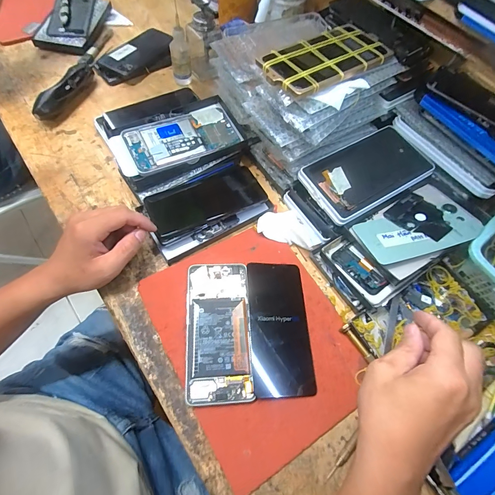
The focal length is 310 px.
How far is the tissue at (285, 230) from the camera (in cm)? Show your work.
Opposite edges: (256, 224), (321, 242)
Real size: about 9.6 cm
Apparent size = sqrt((321 - 256)^2 + (242 - 224)^2) = 67 px
Distance from the camera = focal length * real size / apparent size = 310 * 9.6 / 67 = 44.4 cm
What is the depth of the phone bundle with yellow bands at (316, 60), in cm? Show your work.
Opposite edges: (270, 80), (378, 40)
Real size: about 14.4 cm
Apparent size = sqrt((378 - 270)^2 + (80 - 40)^2) = 115 px
Distance from the camera = focal length * real size / apparent size = 310 * 14.4 / 115 = 38.8 cm
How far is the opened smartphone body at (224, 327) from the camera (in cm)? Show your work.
Opposite edges: (210, 264), (221, 405)
Real size: about 16.4 cm
Apparent size = sqrt((221 - 210)^2 + (405 - 264)^2) = 141 px
Distance from the camera = focal length * real size / apparent size = 310 * 16.4 / 141 = 36.1 cm
